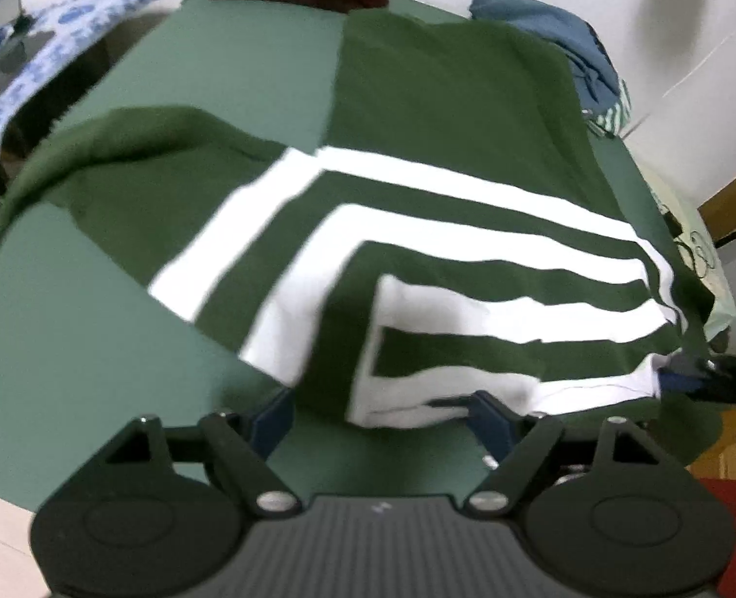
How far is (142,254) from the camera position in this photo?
0.565ft

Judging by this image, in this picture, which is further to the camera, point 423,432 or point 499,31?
point 499,31

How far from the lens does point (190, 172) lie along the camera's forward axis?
203 mm

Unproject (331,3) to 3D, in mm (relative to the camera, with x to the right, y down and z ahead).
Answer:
(-55, -406, 375)

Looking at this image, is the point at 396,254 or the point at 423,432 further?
the point at 396,254

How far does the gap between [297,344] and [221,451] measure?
101 millimetres

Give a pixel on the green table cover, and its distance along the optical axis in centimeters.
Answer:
(82, 335), 14.4 centimeters

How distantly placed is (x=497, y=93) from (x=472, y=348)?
1.111ft

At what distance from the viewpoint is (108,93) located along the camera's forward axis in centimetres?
22.7

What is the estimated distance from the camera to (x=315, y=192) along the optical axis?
0.737 feet

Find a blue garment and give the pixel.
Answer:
(558, 37)

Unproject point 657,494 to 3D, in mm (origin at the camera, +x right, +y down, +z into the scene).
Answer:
(58, 39, 47)

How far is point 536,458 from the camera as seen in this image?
73 mm

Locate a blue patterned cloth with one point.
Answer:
[57,43]

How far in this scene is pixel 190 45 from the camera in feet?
0.92

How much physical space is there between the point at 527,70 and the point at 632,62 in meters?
0.51

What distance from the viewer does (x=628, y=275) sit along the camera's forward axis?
30.2 cm

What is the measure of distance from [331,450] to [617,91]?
67.4 centimetres

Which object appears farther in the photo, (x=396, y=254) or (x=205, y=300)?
(x=396, y=254)

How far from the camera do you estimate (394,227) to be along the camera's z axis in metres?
0.23
